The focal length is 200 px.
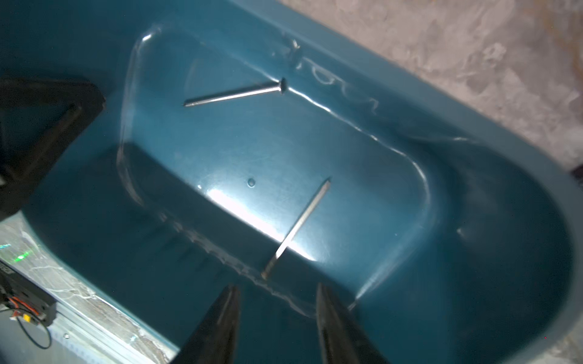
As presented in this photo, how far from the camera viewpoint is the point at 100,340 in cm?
32.7

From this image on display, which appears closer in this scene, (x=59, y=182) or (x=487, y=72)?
(x=487, y=72)

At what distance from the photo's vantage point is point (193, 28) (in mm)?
124

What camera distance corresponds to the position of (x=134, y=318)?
0.120 meters

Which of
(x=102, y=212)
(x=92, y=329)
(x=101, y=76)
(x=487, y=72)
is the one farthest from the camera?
(x=92, y=329)

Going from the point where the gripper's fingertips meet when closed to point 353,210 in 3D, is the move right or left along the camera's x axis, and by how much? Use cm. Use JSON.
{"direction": "right", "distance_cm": 4.9}

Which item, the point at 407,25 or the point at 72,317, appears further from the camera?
the point at 72,317

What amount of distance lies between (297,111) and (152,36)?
10.6 centimetres

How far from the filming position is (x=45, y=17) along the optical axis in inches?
3.74

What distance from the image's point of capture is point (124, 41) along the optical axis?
128mm

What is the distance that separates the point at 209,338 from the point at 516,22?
0.579 ft

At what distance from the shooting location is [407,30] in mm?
105

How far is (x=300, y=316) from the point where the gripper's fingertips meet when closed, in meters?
0.091

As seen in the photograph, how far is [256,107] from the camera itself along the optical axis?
13.3 cm

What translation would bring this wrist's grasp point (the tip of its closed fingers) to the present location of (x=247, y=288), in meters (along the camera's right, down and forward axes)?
(-0.029, 0.030, 0.069)

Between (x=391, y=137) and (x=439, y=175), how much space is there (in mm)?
36

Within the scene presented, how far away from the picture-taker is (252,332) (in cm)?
14.1

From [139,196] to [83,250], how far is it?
0.050 metres

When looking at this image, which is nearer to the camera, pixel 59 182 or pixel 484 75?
pixel 484 75

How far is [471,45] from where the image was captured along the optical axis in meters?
0.100

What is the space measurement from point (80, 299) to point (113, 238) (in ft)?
0.863

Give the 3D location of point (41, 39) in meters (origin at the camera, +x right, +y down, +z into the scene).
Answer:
(-0.116, -0.064, 0.098)

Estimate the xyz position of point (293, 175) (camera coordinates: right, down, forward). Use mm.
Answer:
(8, -3, 144)

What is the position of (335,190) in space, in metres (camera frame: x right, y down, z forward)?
(0.037, 0.006, 0.141)

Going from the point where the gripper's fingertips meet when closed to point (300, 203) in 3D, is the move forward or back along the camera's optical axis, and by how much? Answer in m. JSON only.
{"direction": "forward", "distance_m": 0.055}

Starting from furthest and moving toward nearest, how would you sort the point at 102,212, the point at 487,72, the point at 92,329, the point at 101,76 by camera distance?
the point at 92,329, the point at 102,212, the point at 101,76, the point at 487,72

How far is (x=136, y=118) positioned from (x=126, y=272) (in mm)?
105
